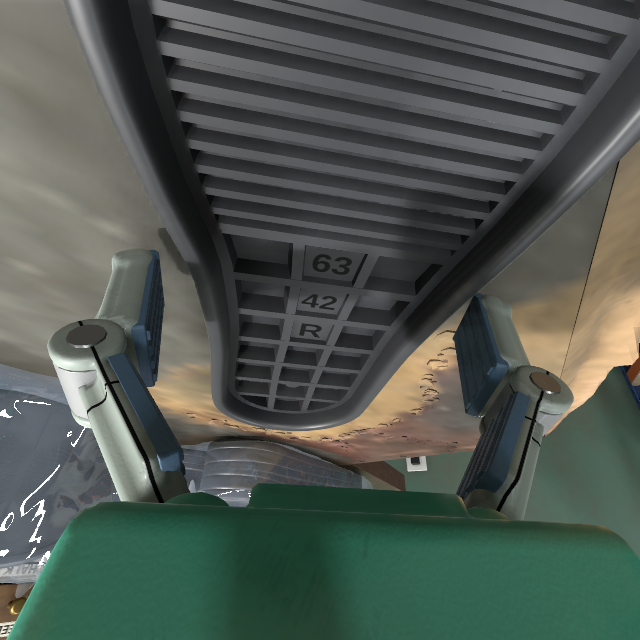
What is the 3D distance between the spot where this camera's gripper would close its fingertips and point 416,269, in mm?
35

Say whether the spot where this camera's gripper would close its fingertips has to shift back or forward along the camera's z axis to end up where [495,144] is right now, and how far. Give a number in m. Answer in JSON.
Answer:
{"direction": "back", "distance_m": 0.050}

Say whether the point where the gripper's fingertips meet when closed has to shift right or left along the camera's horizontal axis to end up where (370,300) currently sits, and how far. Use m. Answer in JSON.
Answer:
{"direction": "right", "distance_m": 0.019}

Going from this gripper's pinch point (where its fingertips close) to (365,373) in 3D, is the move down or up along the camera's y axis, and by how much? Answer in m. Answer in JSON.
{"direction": "down", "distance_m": 0.032}

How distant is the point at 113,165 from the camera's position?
3.97 inches

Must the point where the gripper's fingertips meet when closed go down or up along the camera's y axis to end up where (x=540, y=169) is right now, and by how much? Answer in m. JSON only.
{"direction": "up", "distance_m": 0.029}

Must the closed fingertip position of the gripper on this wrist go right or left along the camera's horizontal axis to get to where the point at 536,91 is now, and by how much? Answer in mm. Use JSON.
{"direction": "right", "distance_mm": 42}

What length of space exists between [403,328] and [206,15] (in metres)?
0.10

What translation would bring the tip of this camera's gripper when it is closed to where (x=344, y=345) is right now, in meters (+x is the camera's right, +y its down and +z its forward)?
(0.010, 0.017, 0.023)

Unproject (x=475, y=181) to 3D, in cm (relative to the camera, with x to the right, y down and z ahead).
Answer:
(3.8, -3.4, 8.7)

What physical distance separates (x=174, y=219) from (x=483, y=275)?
8.3 centimetres

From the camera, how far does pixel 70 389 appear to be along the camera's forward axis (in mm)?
78

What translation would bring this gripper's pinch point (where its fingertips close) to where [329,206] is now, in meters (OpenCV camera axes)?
(0.002, -0.024, -0.035)

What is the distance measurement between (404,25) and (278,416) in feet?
0.63

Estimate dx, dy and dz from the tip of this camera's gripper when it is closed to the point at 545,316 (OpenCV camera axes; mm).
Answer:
(102, 4, 32)

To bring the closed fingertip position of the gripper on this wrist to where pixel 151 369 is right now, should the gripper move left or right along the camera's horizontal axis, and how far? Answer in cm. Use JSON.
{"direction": "left", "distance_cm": 4.6}

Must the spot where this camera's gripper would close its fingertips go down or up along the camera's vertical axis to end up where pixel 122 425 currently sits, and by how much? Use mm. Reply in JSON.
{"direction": "down", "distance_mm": 26}

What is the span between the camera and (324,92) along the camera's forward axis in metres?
0.07

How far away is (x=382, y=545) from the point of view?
1.59 inches

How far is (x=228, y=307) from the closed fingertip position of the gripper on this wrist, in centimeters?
3.4
